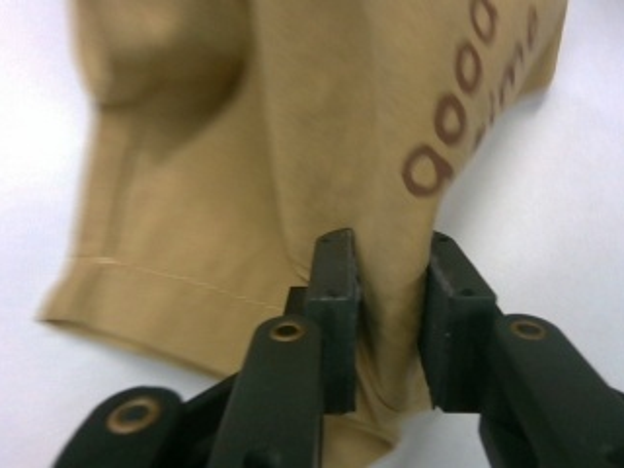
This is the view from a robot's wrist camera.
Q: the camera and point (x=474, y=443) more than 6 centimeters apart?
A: yep
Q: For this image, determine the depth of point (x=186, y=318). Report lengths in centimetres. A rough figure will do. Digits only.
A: 10
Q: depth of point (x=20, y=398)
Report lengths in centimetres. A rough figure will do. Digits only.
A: 12
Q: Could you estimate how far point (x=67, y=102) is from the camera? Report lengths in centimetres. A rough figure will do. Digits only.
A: 14
